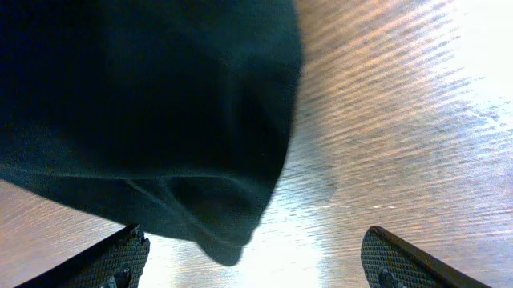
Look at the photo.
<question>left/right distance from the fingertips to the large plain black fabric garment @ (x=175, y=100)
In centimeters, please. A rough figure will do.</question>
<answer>left: 2 cm</answer>
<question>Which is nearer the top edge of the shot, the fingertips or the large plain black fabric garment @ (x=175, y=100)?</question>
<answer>the large plain black fabric garment @ (x=175, y=100)</answer>
